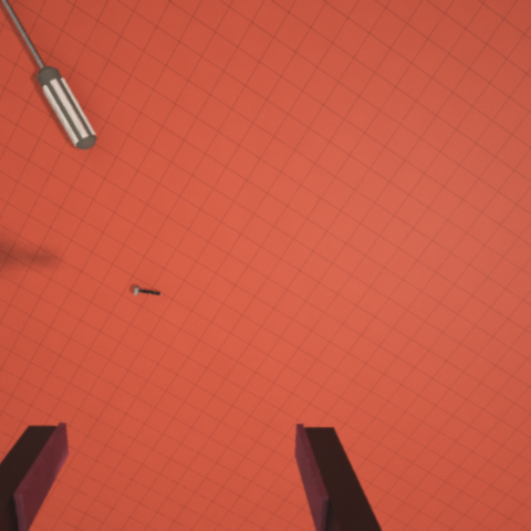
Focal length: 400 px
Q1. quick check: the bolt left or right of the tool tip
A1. Left

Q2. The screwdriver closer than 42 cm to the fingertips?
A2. Yes

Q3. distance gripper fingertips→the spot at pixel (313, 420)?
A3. About 23.1 cm

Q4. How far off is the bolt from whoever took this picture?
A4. About 28.0 cm

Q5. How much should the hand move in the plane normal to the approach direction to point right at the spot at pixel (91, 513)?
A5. Left by 9.3 cm / down by 20.2 cm

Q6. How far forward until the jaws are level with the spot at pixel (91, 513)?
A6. About 17.9 cm

